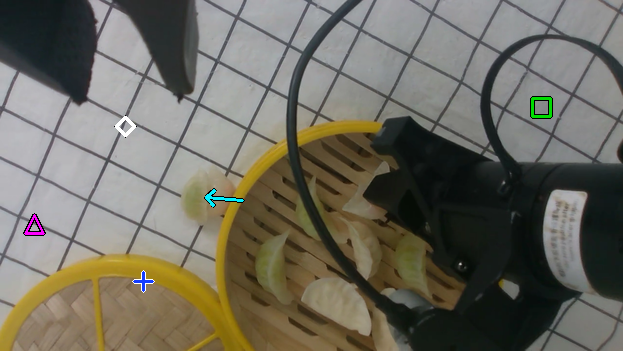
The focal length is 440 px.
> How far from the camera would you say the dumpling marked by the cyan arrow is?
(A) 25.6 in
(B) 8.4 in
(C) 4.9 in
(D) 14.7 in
(D)
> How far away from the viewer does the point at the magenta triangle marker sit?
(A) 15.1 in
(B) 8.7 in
(A)
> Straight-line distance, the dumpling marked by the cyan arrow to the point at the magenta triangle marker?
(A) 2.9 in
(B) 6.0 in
(B)
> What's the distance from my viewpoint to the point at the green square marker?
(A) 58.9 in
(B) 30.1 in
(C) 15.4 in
(C)
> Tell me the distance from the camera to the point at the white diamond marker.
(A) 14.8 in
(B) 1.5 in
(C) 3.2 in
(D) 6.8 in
(A)
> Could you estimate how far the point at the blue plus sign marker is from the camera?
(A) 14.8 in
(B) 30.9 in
(A)
